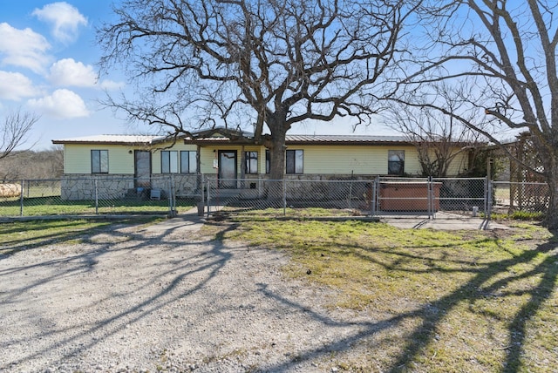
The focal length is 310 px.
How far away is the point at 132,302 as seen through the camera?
140 inches

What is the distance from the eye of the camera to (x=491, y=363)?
7.90ft

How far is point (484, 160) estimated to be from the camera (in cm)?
1641

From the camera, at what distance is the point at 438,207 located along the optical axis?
12.7 meters

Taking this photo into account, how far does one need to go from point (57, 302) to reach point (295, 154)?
48.2 feet

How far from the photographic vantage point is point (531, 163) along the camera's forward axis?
11648 millimetres

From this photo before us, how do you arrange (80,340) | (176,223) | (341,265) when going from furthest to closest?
(176,223) → (341,265) → (80,340)

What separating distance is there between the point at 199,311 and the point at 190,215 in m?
7.33

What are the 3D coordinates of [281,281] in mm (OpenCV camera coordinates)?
(30, 1298, 4293)

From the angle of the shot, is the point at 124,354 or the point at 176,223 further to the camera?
the point at 176,223

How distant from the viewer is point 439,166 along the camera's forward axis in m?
16.4

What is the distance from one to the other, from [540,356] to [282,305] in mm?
2277

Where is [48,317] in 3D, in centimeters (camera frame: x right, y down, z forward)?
(-236, 134, 320)

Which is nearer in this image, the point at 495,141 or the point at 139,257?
the point at 139,257

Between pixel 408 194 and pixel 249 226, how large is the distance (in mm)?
6650

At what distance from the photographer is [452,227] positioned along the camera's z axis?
870cm

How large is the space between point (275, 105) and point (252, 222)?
5582mm

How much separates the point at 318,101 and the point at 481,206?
9.03 meters

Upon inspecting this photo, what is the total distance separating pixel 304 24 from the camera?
10.2m

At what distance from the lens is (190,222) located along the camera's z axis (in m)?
9.10

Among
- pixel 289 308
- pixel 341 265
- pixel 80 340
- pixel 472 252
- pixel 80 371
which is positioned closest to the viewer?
pixel 80 371

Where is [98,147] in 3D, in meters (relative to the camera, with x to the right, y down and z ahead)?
(-10.35, -2.23, 17.98)

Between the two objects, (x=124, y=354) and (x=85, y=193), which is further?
(x=85, y=193)
